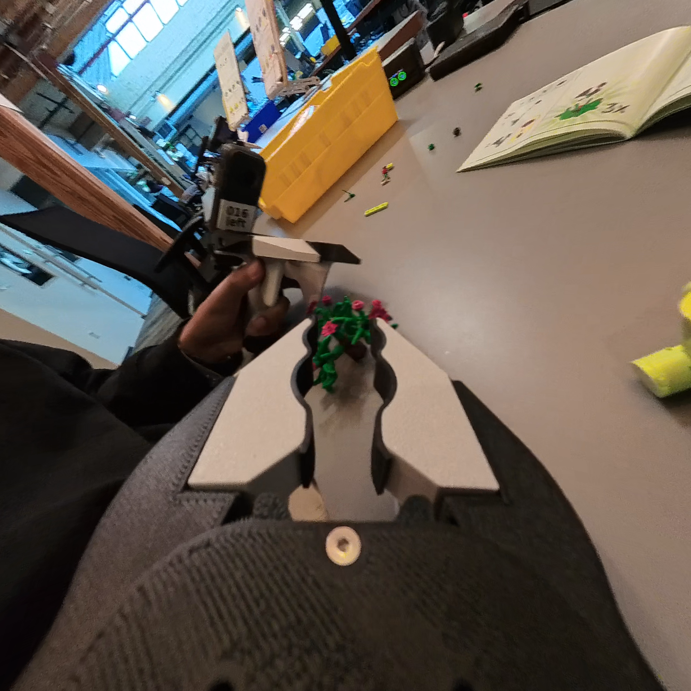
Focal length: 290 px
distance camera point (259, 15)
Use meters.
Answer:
around 1.07 m
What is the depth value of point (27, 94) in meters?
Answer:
around 4.00 m
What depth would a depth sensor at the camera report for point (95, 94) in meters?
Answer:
around 4.71 m
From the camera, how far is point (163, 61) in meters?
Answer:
around 4.83 m
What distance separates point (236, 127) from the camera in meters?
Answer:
around 2.15 m
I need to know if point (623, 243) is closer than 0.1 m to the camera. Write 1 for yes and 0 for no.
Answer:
0
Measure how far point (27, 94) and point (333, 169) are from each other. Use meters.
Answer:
around 6.42 m
